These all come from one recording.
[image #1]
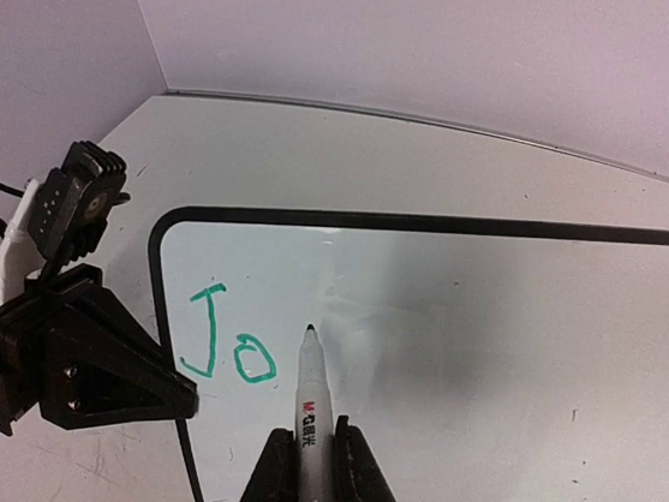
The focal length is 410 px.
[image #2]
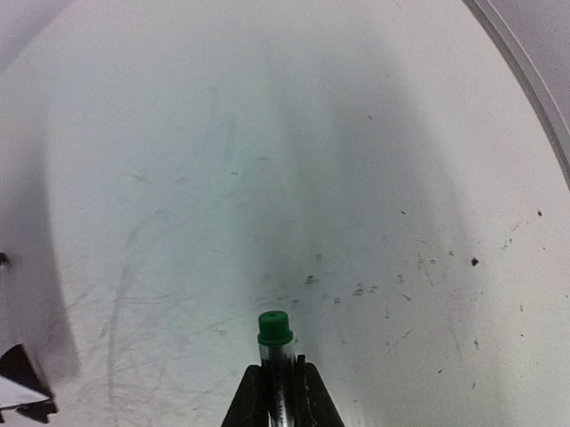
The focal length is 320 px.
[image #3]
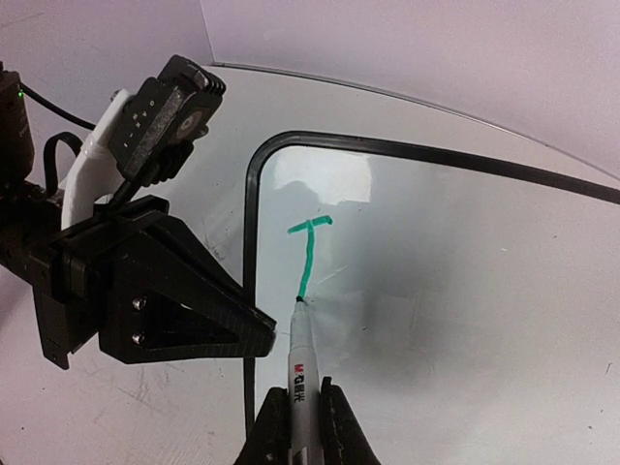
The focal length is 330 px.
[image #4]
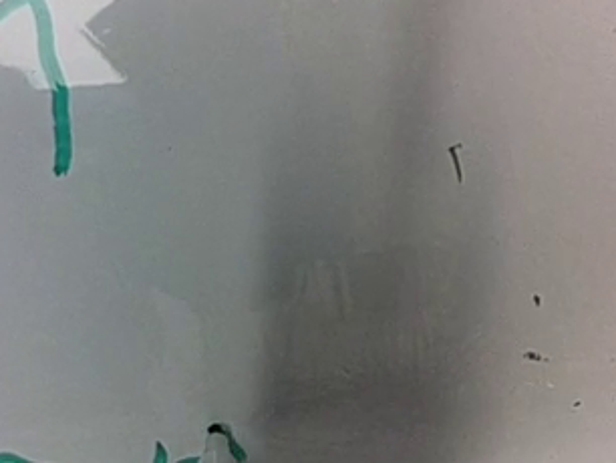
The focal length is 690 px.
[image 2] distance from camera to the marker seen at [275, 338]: 85 millimeters.
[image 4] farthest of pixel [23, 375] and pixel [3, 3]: Pixel [23, 375].
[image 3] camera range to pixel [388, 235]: 120 millimeters.
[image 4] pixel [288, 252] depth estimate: 131 millimeters.
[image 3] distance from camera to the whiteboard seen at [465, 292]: 121 millimeters.
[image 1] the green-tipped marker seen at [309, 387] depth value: 109 millimeters.
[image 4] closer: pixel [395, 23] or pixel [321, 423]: Pixel [395, 23].
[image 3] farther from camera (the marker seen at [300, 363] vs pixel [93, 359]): Pixel [93, 359].
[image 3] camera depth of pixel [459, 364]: 135 millimeters.
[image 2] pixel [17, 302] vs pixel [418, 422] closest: Pixel [418, 422].
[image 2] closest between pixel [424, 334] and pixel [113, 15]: Pixel [424, 334].
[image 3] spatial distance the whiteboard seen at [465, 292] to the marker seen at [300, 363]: 71 millimeters.
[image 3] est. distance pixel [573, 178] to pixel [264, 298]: 137 millimeters.
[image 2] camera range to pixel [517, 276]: 133 millimeters.
